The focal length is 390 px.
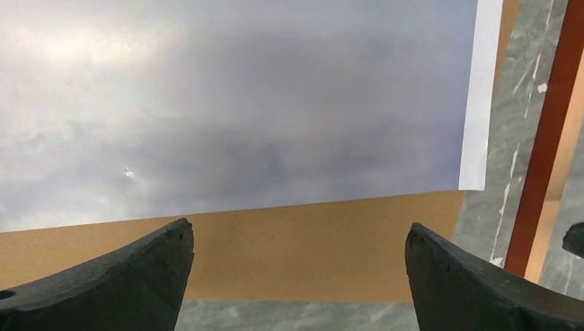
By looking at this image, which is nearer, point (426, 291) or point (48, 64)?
point (426, 291)

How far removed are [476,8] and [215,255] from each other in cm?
20.2

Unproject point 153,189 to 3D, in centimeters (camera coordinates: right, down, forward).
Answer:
(-7.0, 1.2, 20.1)

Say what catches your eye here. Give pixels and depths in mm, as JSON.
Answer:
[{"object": "board", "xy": [294, 256], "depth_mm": 228}]

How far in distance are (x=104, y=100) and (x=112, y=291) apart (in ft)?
0.40

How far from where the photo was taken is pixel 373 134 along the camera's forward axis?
0.718 feet

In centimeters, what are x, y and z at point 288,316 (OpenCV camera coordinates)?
(-0.2, 9.6, 24.4)

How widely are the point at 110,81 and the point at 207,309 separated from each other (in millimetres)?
137

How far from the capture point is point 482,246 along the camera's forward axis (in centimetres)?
26.3

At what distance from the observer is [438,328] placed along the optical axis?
0.346ft

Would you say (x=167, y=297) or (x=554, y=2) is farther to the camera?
(x=554, y=2)

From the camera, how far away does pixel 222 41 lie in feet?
0.62

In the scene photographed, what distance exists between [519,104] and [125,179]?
0.781 ft

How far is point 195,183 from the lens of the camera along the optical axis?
205 millimetres

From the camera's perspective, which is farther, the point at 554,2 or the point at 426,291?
the point at 554,2

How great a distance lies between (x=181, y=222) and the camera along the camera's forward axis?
140mm

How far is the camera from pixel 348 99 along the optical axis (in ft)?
0.69

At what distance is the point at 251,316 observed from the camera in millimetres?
238
